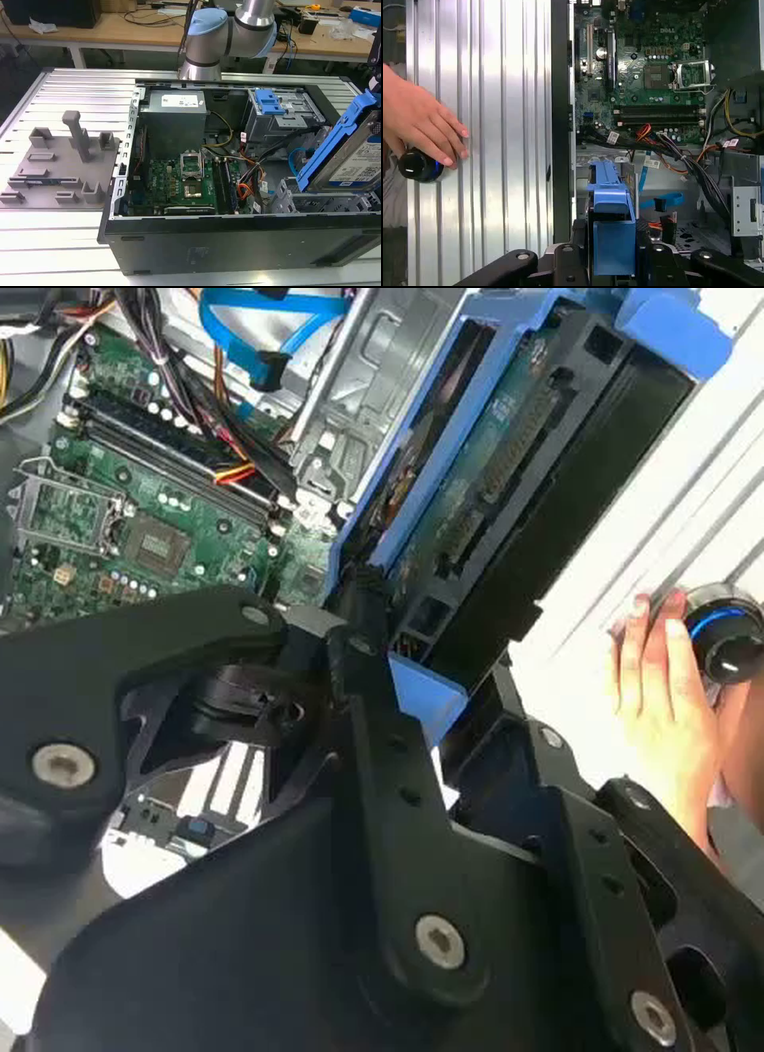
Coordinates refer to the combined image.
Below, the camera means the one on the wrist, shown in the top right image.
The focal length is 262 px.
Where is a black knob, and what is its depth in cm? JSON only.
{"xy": [415, 167], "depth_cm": 41.6}
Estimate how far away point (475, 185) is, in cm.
47.1
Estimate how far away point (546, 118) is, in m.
0.477
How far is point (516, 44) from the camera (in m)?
0.477
